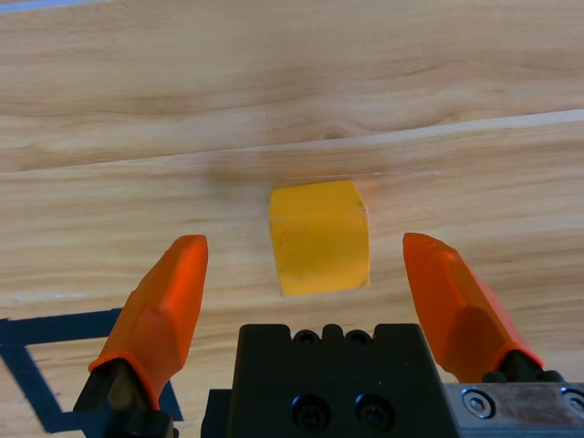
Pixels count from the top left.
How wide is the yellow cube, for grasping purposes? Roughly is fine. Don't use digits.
Four centimetres.
